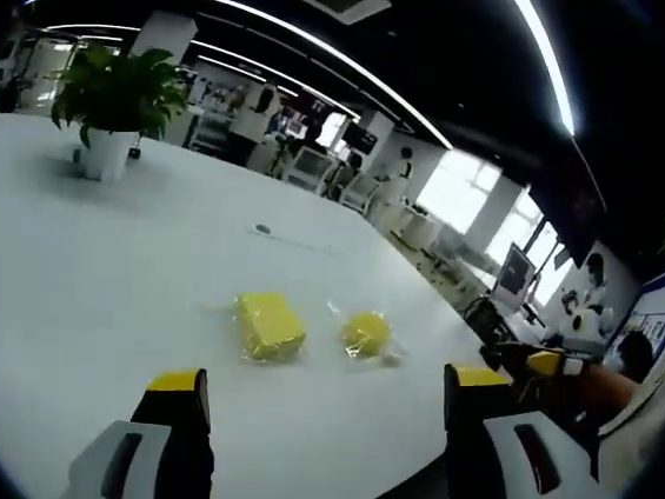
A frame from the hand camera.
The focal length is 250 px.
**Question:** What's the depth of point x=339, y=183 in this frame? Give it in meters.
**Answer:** 3.734 meters

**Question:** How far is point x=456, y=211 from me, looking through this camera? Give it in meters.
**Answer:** 5.127 meters

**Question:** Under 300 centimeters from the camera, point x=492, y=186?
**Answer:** No

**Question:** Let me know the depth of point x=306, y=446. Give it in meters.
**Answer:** 0.210 meters

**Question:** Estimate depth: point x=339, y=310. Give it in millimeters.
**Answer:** 487 millimeters

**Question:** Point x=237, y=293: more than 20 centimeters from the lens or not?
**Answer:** Yes

